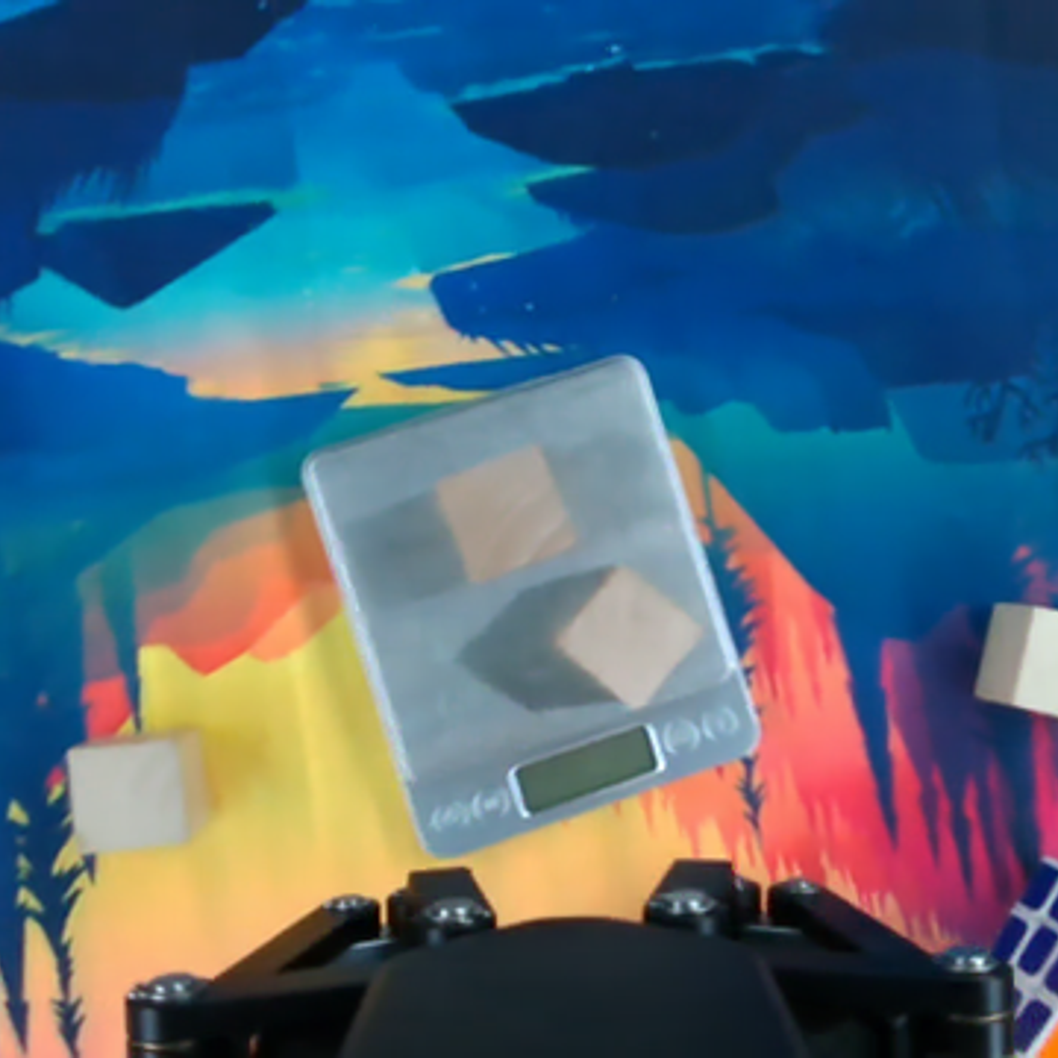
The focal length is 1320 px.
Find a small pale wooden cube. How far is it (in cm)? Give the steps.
Location: (498, 501)
Endpoints: (453, 535), (560, 494)
Size in pixels = sqrt((560 - 453)^2 + (535 - 494)^2) = 115 px
True size: about 3.1 cm
Depth = focal length * true size / size in pixels = 1320 * 3.1 / 115 = 35.6 cm
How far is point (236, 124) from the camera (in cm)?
39.8
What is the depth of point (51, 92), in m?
0.394
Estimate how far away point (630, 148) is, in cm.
40.9
